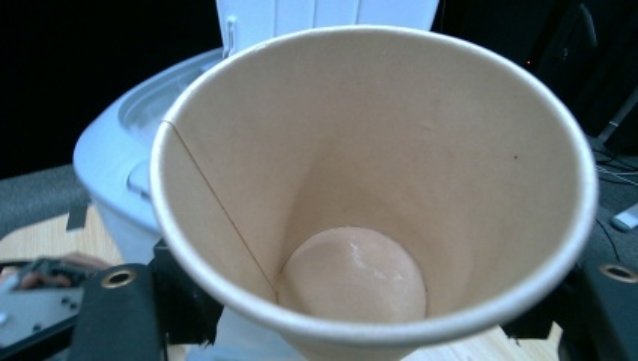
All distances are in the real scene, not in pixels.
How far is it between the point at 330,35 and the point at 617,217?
5.877ft

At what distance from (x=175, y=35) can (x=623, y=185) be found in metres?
2.012

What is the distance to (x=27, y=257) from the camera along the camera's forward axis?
1.314 ft

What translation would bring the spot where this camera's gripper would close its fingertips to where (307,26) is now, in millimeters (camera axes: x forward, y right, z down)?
(135, -17, -123)

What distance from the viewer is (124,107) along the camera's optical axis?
213 mm

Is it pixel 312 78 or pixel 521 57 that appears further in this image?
pixel 521 57

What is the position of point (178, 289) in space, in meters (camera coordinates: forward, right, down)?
(0.070, -0.030, 0.023)

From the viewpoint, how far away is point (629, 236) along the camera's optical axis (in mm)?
1325

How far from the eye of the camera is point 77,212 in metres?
0.454

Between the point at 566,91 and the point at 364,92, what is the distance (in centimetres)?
215.6

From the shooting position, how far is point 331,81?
101 mm

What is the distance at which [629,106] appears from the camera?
5.379 ft

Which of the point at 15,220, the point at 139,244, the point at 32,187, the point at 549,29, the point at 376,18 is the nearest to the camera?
the point at 139,244

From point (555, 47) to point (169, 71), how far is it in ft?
5.246

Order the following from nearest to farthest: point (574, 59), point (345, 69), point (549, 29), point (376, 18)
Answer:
point (345, 69), point (376, 18), point (549, 29), point (574, 59)

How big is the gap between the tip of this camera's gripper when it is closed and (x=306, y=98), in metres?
0.036

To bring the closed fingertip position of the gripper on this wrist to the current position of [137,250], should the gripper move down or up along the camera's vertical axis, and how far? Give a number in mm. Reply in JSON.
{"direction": "down", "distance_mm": 33}

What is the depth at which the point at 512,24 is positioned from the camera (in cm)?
130.0

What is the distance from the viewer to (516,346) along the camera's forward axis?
346mm

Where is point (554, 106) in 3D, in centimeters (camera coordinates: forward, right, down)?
(6.9, 5.0, -1.6)

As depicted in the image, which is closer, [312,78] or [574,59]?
[312,78]

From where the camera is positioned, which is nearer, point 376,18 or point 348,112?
point 348,112

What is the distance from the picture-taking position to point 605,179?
1.576 m

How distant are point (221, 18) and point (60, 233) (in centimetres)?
36.9

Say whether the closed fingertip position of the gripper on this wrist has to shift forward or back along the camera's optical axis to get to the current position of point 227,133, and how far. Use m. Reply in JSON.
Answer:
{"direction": "back", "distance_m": 0.024}

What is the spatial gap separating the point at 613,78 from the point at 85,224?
2.263m

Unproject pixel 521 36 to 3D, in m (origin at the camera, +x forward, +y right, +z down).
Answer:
(1.328, 0.830, -0.587)
